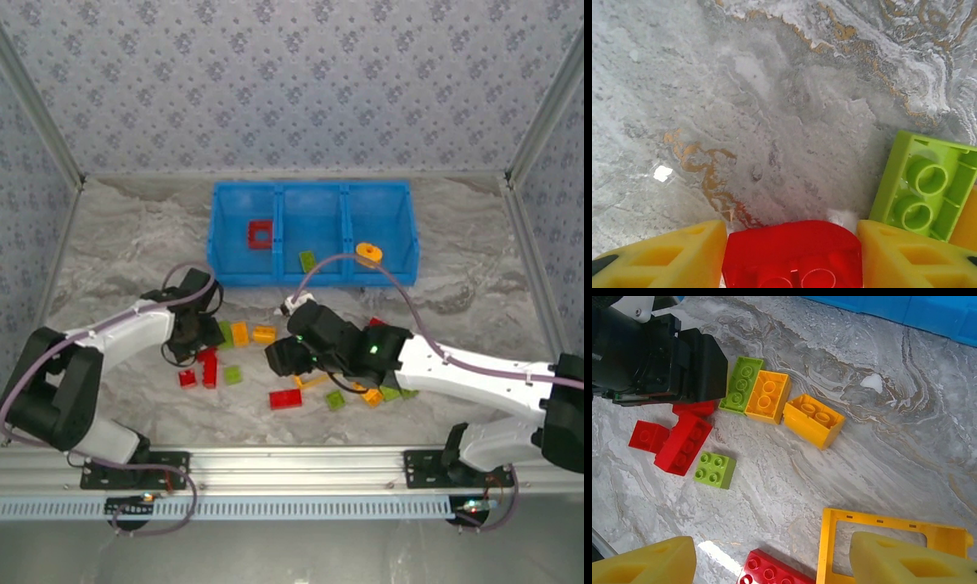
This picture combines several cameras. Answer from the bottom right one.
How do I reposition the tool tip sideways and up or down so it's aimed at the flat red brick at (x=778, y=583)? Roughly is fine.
right 1 cm, down 12 cm

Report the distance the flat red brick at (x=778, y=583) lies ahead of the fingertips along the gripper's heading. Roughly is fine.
~7 cm

